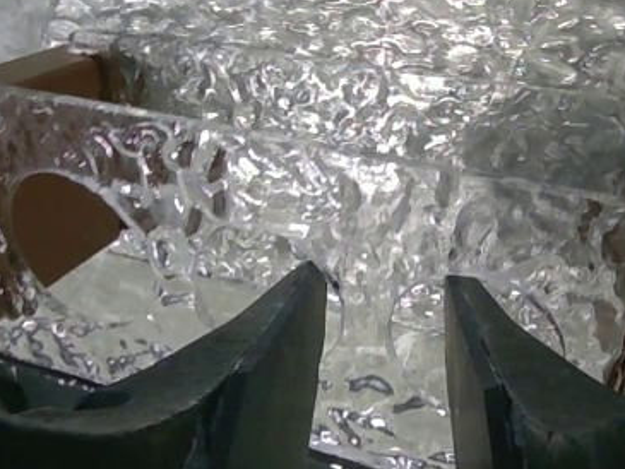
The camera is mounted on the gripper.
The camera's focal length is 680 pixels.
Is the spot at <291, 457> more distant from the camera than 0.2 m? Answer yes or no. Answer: no
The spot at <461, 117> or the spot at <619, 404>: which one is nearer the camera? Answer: the spot at <619, 404>
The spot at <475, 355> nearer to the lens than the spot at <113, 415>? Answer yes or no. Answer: no
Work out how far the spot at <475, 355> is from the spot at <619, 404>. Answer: 0.025 m
